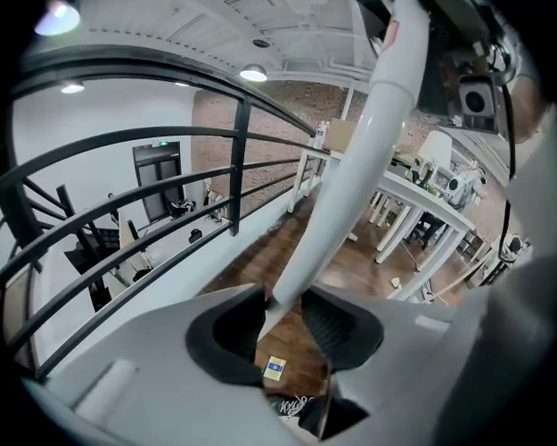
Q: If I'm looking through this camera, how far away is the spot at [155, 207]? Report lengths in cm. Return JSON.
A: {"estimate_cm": 452.8}
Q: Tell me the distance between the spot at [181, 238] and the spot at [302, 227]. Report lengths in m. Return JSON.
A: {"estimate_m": 4.738}
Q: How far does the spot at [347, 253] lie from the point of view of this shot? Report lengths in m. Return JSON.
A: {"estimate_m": 1.150}
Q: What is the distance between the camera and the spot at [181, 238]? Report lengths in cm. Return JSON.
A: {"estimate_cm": 424.1}
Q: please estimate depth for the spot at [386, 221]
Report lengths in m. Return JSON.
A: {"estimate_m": 2.015}
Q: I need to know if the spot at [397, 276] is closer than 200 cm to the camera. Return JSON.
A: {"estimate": true}
